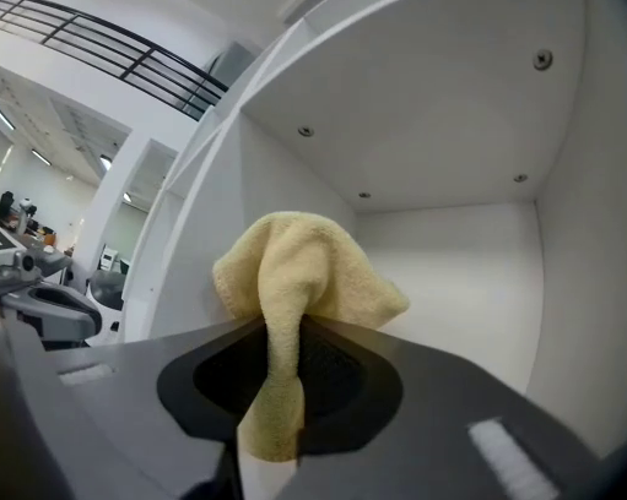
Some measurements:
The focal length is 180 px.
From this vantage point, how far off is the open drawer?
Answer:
I can't tell, because I don't see any open drawer.
In this photo, does pixel (203, 219) lie less than 5.3 centimeters from the point the shot was taken from? Write 1 for yes and 0 for no.
Answer:
0
I want to know how far pixel (384, 268) is from pixel (371, 309).
Answer:
~16.2 centimeters
Do you have the cloth in sight? Write 1 for yes and 0 for no.
Answer:
1
